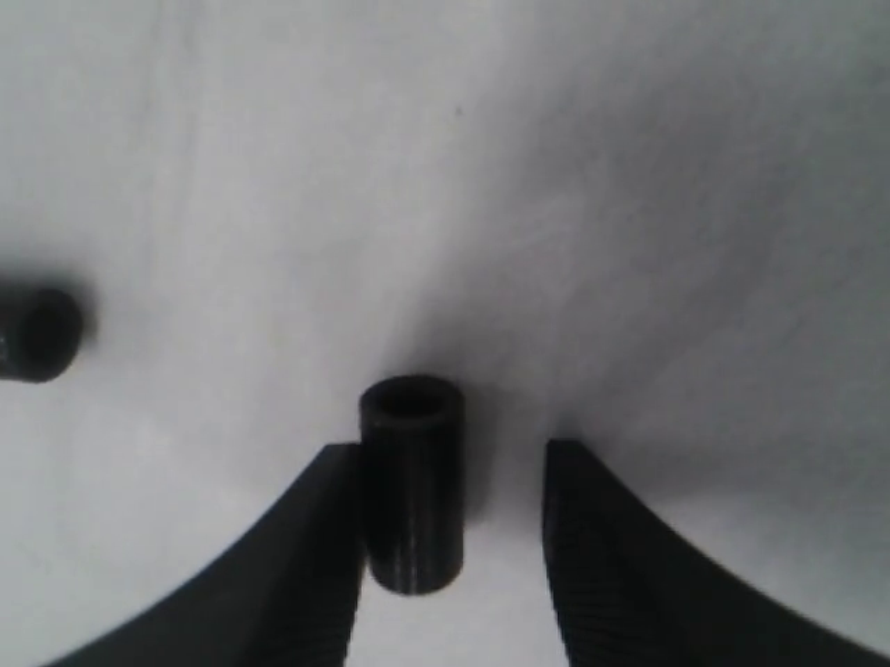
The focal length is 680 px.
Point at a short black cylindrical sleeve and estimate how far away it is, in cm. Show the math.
Pixel: (413, 487)
Edges: (412, 375), (412, 595)
Size in the image = 595 − 375 = 220 px
Actual size ≈ 3.8 cm
Depth = focal length × actual size / size in the image = 680 × 3.8 / 220 = 11.7 cm
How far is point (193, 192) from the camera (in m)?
0.128
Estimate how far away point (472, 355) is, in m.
0.128
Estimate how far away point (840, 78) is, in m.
0.101
